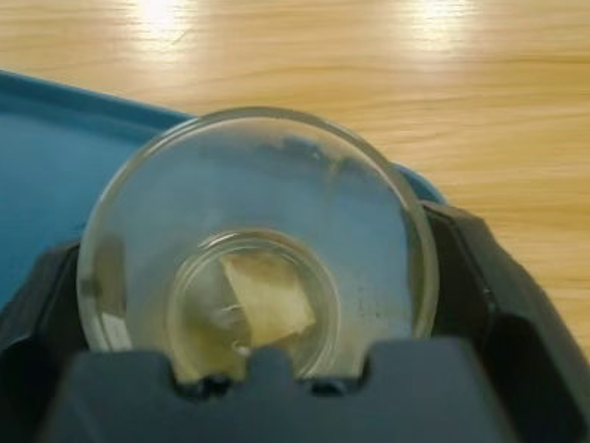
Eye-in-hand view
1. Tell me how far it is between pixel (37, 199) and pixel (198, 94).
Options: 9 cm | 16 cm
9 cm
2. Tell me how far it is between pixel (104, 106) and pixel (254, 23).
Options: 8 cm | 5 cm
8 cm
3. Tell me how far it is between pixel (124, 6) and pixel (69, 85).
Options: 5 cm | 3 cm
5 cm
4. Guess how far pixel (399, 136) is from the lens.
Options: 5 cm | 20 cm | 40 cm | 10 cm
20 cm
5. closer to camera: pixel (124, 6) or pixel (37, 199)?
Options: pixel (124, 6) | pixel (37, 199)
pixel (37, 199)
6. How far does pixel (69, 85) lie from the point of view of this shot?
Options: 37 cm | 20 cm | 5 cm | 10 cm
20 cm
